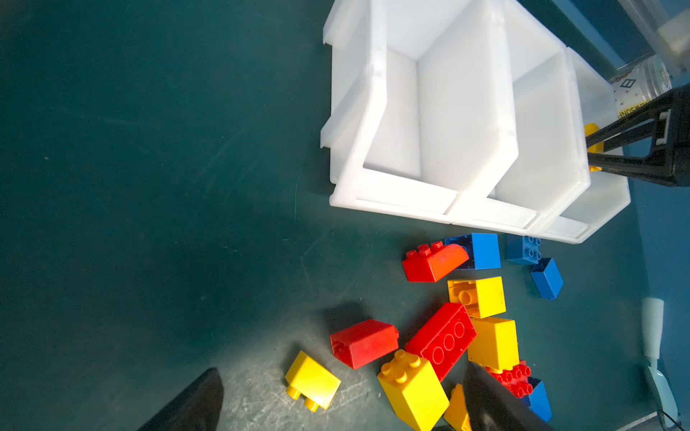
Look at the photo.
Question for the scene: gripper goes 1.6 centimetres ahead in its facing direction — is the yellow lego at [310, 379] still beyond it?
Yep
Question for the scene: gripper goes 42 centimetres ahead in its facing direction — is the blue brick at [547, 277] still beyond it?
Nope
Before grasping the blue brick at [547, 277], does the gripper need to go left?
Nope
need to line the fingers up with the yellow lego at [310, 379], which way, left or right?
Left
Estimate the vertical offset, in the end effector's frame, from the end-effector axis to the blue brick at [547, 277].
9.7 centimetres down
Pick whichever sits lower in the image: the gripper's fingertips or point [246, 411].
Point [246, 411]
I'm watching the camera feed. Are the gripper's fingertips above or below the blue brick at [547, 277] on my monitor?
Below
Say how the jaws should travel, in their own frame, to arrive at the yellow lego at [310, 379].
1.9 centimetres to the left, 6.3 centimetres down, 3.7 centimetres forward
